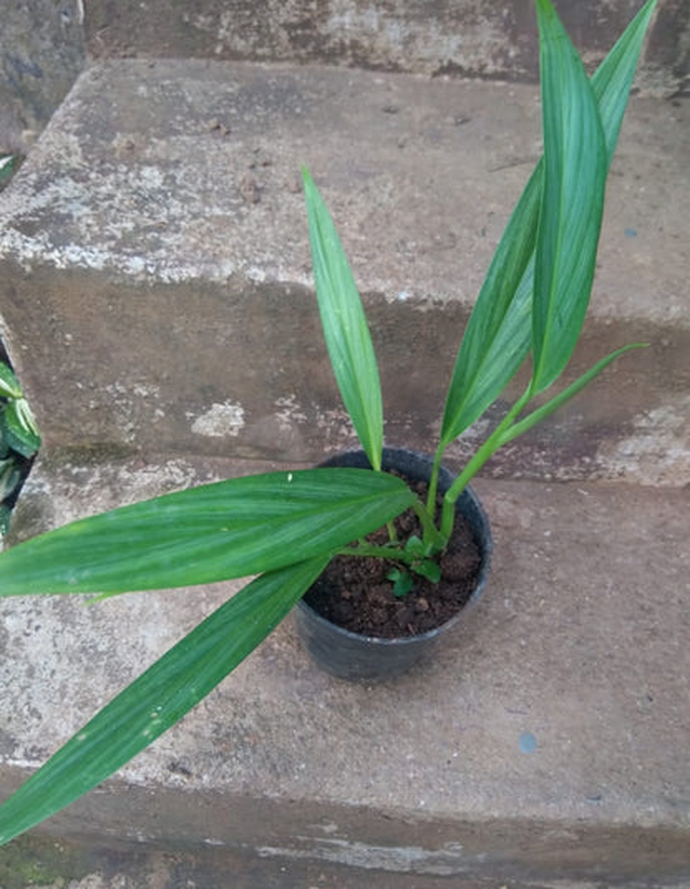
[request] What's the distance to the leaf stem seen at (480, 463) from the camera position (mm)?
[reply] 613
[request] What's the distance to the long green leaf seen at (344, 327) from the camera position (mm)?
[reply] 634
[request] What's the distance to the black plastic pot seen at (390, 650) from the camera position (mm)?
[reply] 677
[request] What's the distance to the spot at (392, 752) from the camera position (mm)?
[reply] 729
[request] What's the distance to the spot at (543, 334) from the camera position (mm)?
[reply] 553
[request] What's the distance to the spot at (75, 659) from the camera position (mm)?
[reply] 759
